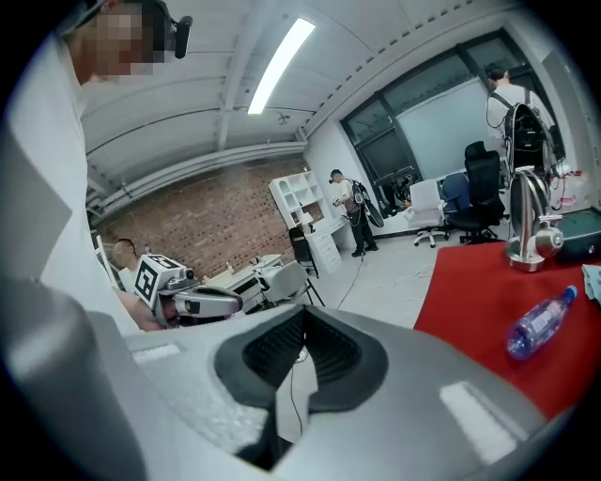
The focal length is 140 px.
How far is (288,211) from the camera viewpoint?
8.096 feet

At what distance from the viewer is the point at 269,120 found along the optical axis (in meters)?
2.043

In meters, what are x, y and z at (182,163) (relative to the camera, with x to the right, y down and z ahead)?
(-1.697, -1.028, 1.478)

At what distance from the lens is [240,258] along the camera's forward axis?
2.213 meters

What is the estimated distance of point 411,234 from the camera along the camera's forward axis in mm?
2150

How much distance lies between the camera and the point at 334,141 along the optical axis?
243.8 centimetres

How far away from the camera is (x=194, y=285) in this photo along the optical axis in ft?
0.710

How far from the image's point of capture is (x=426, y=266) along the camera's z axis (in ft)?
4.297

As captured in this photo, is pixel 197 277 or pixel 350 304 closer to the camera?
pixel 350 304

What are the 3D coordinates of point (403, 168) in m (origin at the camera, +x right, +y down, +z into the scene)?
(1.733, -1.207, 2.035)

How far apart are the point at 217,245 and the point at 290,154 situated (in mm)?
2479

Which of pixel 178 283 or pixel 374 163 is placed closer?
pixel 178 283

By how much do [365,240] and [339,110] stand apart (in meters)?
2.464

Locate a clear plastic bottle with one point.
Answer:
(536, 324)

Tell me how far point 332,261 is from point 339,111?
2776 mm

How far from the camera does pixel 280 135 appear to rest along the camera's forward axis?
2.618 m

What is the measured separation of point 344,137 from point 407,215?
72.61 inches

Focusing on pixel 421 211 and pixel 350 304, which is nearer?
pixel 350 304
